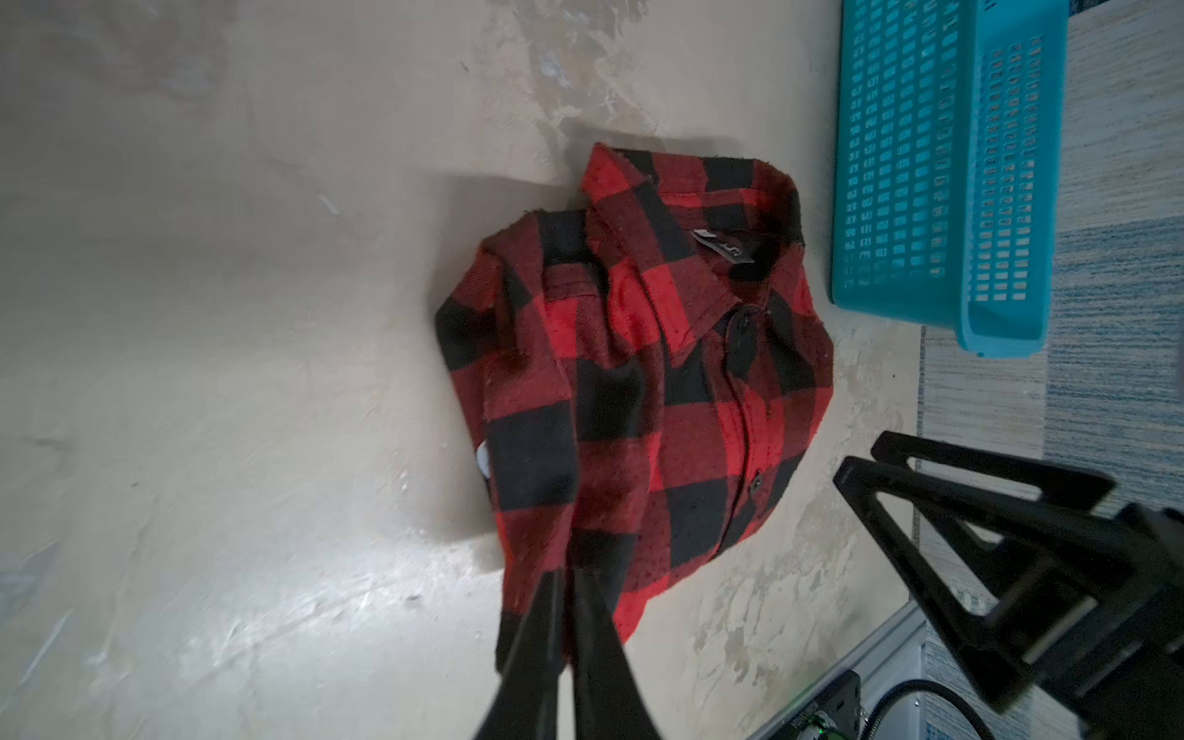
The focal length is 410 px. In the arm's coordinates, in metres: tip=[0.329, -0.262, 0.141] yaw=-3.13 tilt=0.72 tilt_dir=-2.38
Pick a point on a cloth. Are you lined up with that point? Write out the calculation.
Cloth: at (639, 361)
Where the gripper would land if lowered vertically: (423, 470)
Gap right in the image ≈ 0.082 m
Gap up in the image ≈ 0.049 m
Image right, in the arm's axes = (cos(yaw), sin(yaw)) = (cos(-3.13), sin(-3.13)) = (-1.000, -0.012)
Image up, in the arm's axes = (-sin(yaw), cos(yaw)) = (0.012, -1.000)
Move = gap right × image right + gap up × image up = 0.082 × (-1.000, -0.012) + 0.049 × (0.012, -1.000) = (-0.081, -0.050) m
Target = tip + move = (0.329, -0.262) + (-0.081, -0.050) = (0.248, -0.312) m
Length of the move = √((-0.081)² + (-0.050)²) = 0.095 m
Lined up (within 0.02 m)? 0.095 ≥ 0.02, so no
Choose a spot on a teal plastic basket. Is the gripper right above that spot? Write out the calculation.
Teal plastic basket: at (951, 88)
Where the gripper would land if lowered vertically: (423, 470)
Gap right in the image ≈ 0.346 m
Gap up in the image ≈ 0.231 m
Image right, in the arm's axes = (cos(yaw), sin(yaw)) = (cos(-3.13), sin(-3.13)) = (-1.000, -0.012)
Image up, in the arm's axes = (-sin(yaw), cos(yaw)) = (0.012, -1.000)
Move = gap right × image right + gap up × image up = 0.346 × (-1.000, -0.012) + 0.231 × (0.012, -1.000) = (-0.343, -0.235) m
Target = tip + move = (0.329, -0.262) + (-0.343, -0.235) = (-0.014, -0.497) m
Length of the move = √((-0.343)² + (-0.235)²) = 0.416 m
Lined up (within 0.02 m)? 0.416 ≥ 0.02, so no
